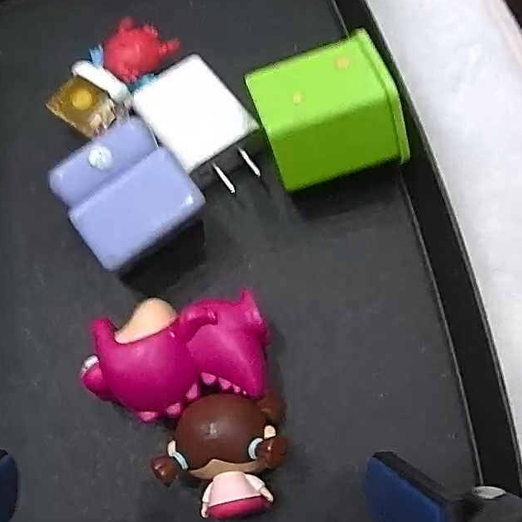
Input: A caption banner slides in from one edge of the photo. From which edge, bottom or top, must it come to cover the pink dinosaur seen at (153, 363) before the purple block seen at (153, 198)?
[A] bottom
[B] top
Output: A
Input: Is there more horizontal room between the black tray seen at (382, 356) and the right edge of the photo than between it and the left edge?
[A] yes
[B] no
Output: B
